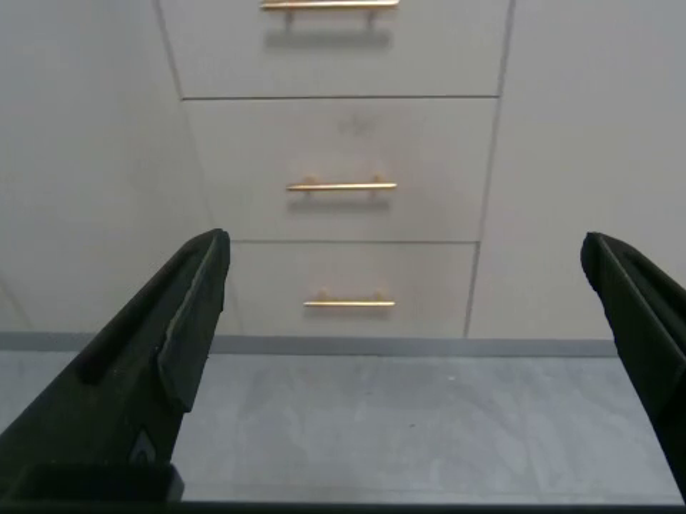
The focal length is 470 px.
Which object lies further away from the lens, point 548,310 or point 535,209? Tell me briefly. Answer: Point 548,310, I'd say.
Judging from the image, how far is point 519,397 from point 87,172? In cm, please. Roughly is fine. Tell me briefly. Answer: The distance is about 77 cm.
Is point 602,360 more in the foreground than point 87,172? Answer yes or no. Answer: no
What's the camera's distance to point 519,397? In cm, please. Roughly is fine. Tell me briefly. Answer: Close to 81 cm.
